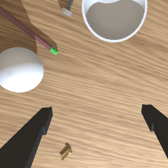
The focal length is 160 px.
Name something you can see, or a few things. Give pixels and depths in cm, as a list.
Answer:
- bowl [114,5]: 20.6 cm
- bolt [68,7]: 20.1 cm
- pencil [20,25]: 20.9 cm
- ball [18,69]: 18.0 cm

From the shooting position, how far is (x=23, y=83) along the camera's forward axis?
187 mm

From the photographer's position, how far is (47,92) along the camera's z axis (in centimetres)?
25.0

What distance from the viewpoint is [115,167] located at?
1.010 feet

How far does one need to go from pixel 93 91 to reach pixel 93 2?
12.8cm

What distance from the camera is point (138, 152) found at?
29.8 centimetres

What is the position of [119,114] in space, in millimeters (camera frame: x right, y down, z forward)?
(62, 53, 268)

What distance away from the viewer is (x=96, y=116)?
0.267 metres

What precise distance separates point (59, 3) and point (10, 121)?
19.5 centimetres

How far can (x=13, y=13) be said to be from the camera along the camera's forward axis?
21.1 centimetres

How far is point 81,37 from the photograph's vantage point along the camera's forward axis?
0.731ft

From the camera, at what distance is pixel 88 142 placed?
28.5cm

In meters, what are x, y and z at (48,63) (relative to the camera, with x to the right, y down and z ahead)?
(-0.051, -0.029, 0.234)
